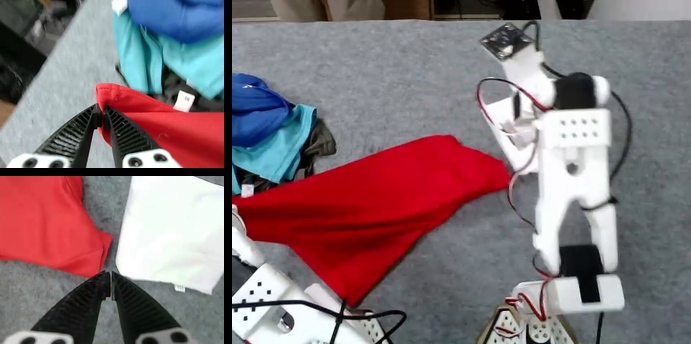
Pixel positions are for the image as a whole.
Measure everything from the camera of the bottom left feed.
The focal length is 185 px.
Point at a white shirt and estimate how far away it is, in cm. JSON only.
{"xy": [181, 234], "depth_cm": 23.8}
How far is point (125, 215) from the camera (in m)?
0.23
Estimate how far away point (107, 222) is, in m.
0.25
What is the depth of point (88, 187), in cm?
23.8
